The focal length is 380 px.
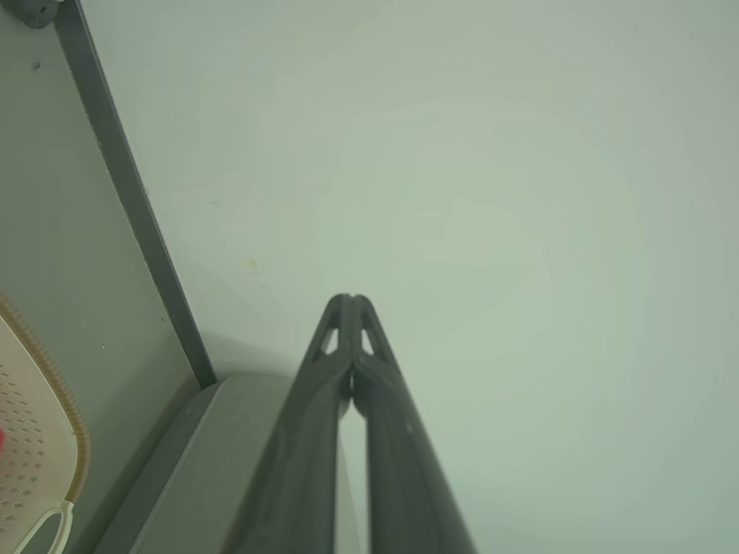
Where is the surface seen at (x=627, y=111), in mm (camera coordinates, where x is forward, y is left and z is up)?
(473, -316, 202)

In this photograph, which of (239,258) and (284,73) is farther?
(239,258)

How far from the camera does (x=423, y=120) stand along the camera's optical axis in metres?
0.534

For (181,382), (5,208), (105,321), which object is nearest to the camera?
(5,208)

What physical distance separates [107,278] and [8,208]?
193mm

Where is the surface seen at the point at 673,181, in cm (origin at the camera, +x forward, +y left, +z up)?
(49.3, -38.8, 12.3)

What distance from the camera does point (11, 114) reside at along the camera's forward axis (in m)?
0.459

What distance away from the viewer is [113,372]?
61.6 cm

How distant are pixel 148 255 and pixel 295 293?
0.907ft

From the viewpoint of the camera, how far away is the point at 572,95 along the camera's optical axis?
0.472 meters

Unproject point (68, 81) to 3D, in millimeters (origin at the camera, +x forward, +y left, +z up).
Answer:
(528, 452, 298)

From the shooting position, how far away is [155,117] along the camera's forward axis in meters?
0.541

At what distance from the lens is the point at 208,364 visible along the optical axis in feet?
2.529

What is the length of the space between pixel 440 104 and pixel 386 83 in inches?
3.09

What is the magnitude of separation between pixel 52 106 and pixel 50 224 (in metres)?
0.176

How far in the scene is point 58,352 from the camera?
1.642ft

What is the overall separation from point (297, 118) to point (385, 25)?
165 mm

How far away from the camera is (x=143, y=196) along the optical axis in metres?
0.607

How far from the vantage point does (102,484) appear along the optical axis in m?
0.564

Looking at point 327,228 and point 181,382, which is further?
point 181,382

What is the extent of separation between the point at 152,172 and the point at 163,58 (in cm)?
16.9

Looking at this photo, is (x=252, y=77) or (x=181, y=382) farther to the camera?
(x=181, y=382)

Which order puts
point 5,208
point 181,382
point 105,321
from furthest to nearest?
point 181,382 > point 105,321 > point 5,208
